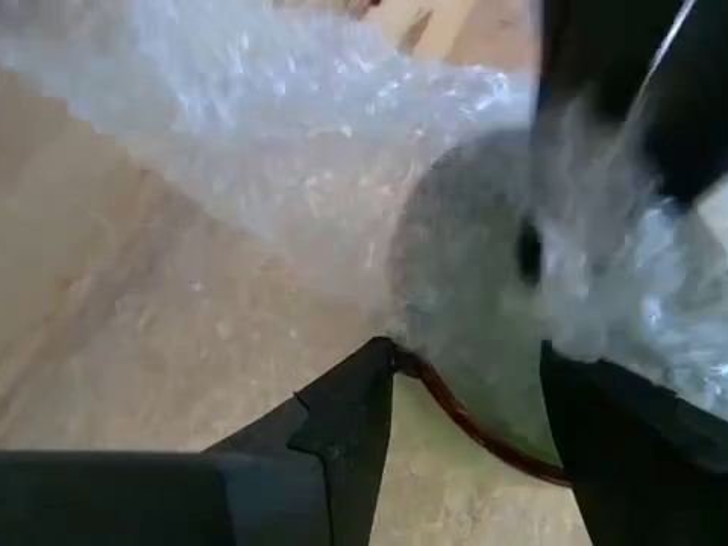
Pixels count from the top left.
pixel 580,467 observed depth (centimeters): 8
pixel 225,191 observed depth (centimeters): 23
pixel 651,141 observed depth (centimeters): 10
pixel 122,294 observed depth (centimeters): 21
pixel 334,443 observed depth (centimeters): 6
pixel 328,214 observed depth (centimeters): 23
